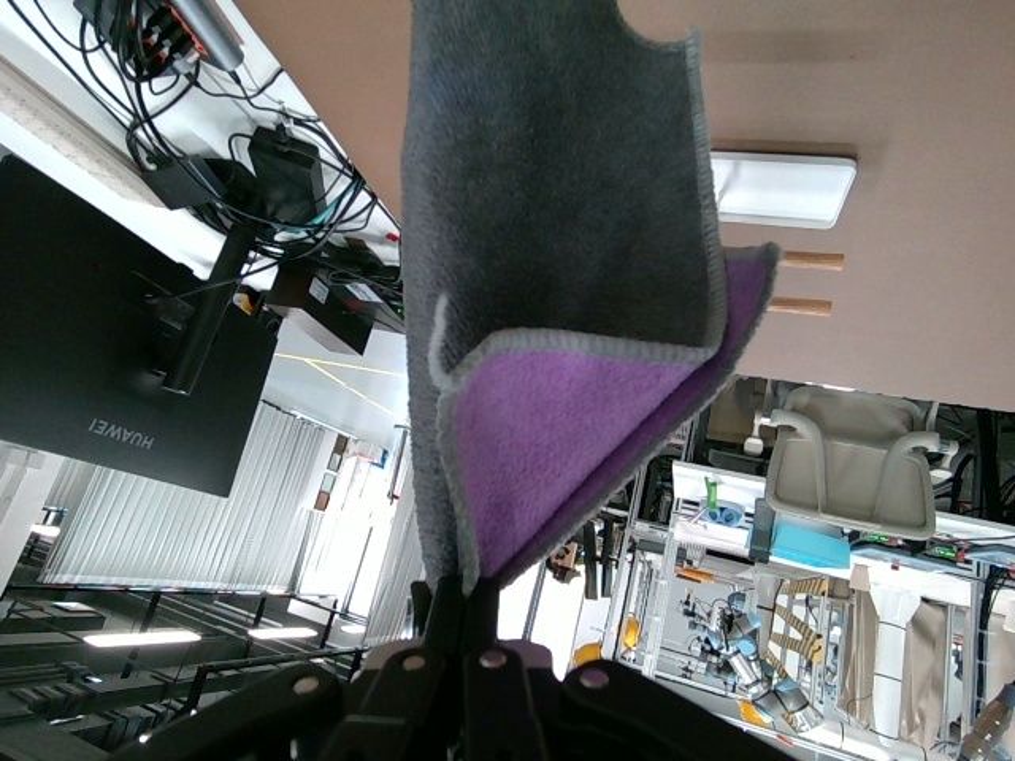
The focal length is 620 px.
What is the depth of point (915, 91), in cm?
46.9
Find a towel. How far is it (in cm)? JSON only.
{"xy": [582, 313], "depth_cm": 17.7}
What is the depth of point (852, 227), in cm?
63.5
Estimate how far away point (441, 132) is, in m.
0.16
